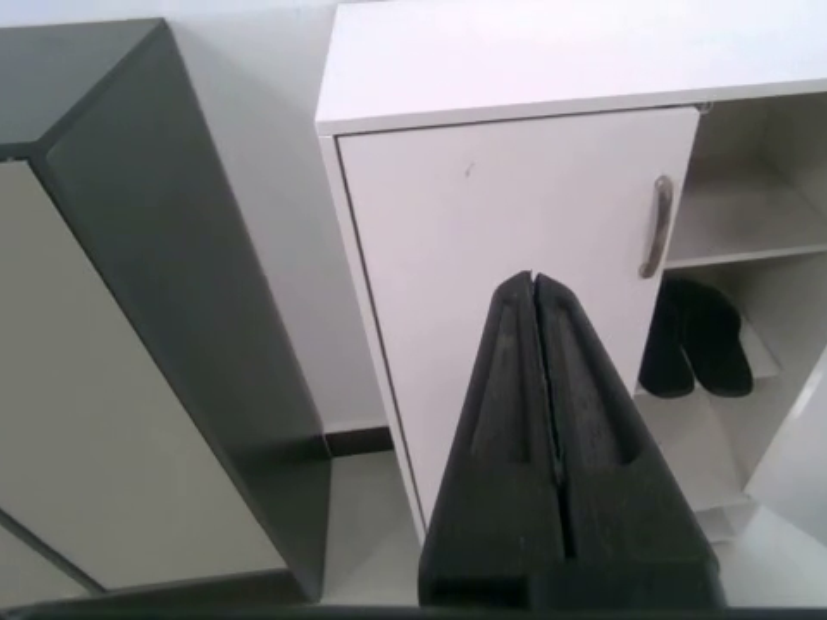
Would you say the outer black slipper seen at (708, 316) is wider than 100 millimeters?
No.
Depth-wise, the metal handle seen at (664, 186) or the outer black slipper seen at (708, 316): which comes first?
The metal handle.
